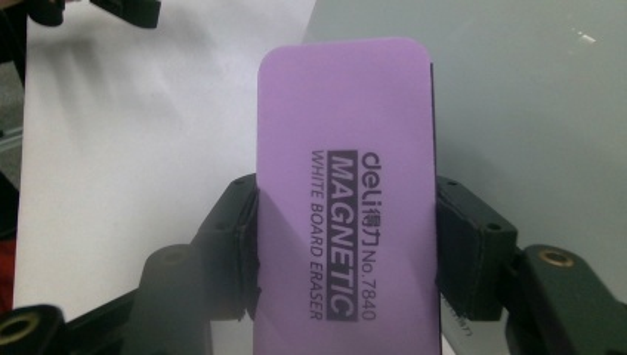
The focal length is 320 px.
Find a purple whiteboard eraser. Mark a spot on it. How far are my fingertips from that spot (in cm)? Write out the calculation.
Where the fingertips would meet: at (338, 196), depth ~ 11.2 cm
Purple whiteboard eraser: at (349, 299), depth ~ 7.4 cm
Forward = object depth - fingertip depth = 7.4 - 11.2 = -3.8 cm
Right of the fingertips ~ 0.0 cm
Down from the fingertips ~ 2.2 cm
Total distance = sqrt(forward**2 + right**2 + down**2) = sqrt((-3.8)**2 + 0.0**2 + 2.2**2) = 4.4 cm
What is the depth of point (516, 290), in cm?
6.4
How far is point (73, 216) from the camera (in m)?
0.196
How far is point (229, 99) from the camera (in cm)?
25.2
